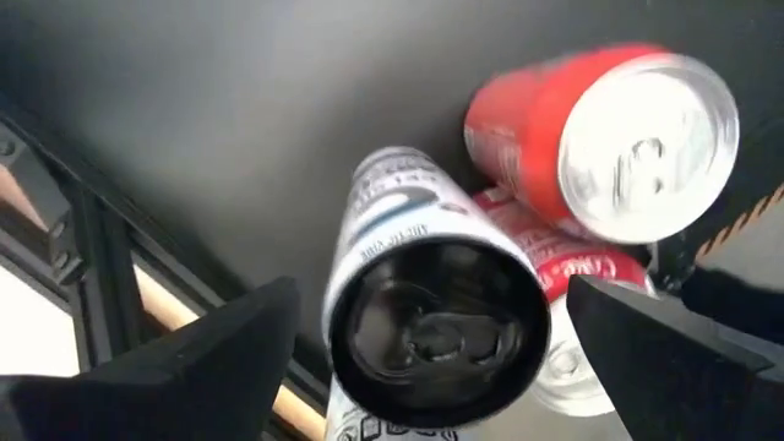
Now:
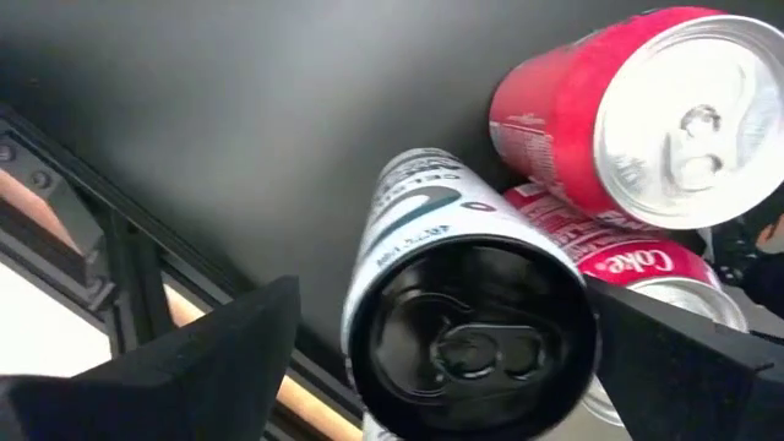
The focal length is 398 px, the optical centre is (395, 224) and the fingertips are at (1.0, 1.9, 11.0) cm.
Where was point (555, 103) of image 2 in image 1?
[525, 119]
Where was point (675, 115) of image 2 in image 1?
[628, 140]
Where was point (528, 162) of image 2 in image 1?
[498, 169]
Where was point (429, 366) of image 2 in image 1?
[400, 350]
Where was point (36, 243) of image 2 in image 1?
out of view
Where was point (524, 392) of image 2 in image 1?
[483, 376]
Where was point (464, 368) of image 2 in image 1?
[432, 352]
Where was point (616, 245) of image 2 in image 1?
[570, 252]
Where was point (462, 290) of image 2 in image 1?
[434, 283]
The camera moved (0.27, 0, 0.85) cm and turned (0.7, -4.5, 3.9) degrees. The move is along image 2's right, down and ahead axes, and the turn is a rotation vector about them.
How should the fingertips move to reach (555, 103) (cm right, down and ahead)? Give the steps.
In image 1: (525, 119)
Lens distortion: small
Without the rotation = (525, 119) rotated by (-0.7, 4.5, -3.9) degrees = (552, 111)
Shift in y = 111 − 103 = 8 px, too small to triangulate
Estimated depth ≈ 12.4 cm
Right of the camera = (x − centre x) × depth / focal length = (555 − 395) × 12.4 / 398 = 5.0 cm
Down from the camera = (y − centre y) × depth / focal length = (103 − 224) × 12.4 / 398 = -3.8 cm
From the fingertips = (right, down, depth) − fingertips = (5.0, -3.8, 12.4) − (1.0, 1.9, 11.0) = (4.0, -5.7, 1.4) cm
Between the fingers? no
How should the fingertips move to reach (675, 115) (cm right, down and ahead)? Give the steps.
In image 1: (628, 140)
Lens distortion: small, but the parallax is too slight for a reliable depth
Estimated depth ≈ 10.4 cm
Right of the camera = (x − centre x) × depth / focal length = (675 − 395) × 10.4 / 398 = 7.3 cm
Down from the camera = (y − centre y) × depth / focal length = (115 − 224) × 10.4 / 398 = -2.8 cm
From the fingertips = (right, down, depth) − fingertips = (7.3, -2.8, 10.4) − (1.0, 1.9, 11.0) = (6.3, -4.7, -0.6) cm
Between the fingers? no
